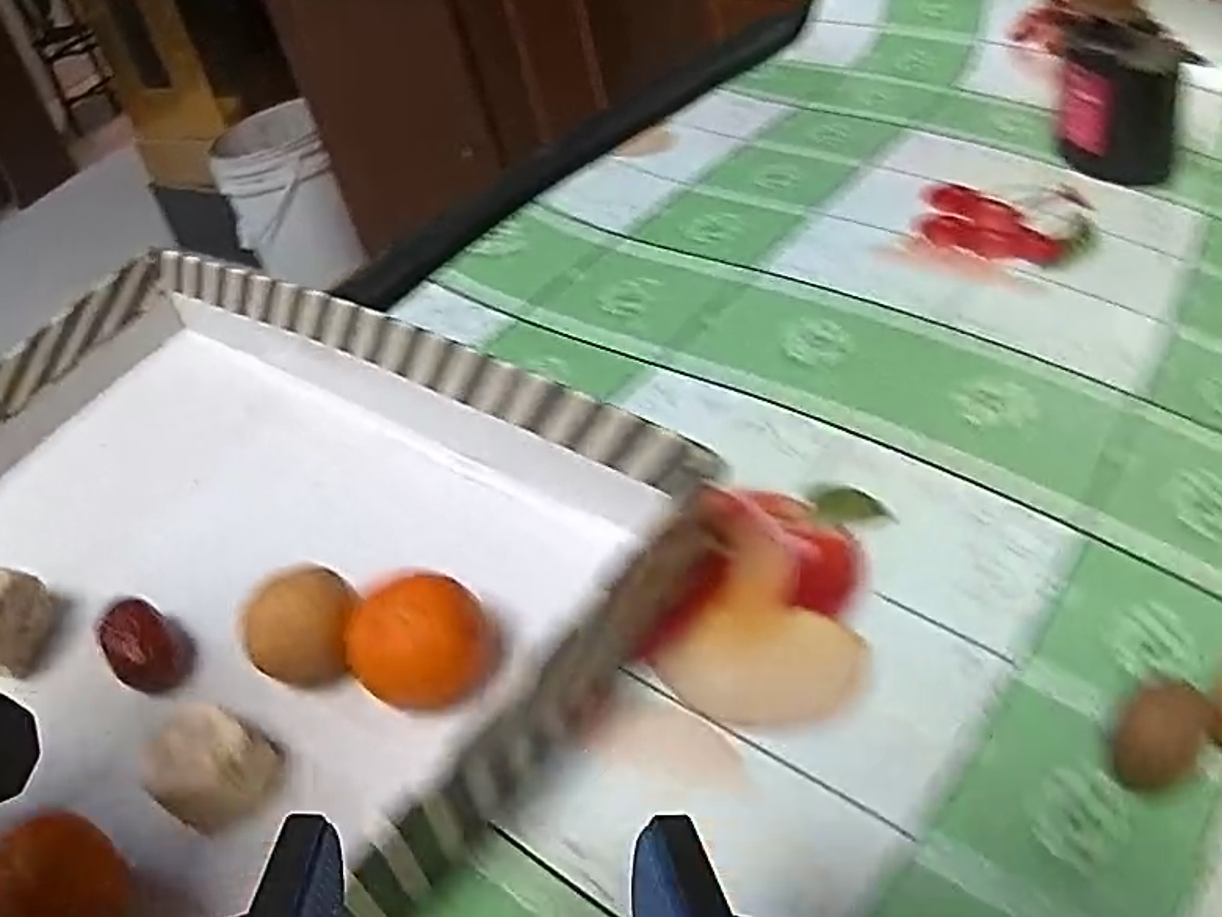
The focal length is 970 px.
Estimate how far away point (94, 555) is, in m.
0.274
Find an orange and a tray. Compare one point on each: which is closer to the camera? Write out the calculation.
Orange: at (415, 645), depth ≈ 20.4 cm
Tray: at (207, 431), depth ≈ 29.7 cm
Compare the depths: 20.4 < 29.7
Closer: orange
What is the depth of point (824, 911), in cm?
16.7
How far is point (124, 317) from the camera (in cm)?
31.6
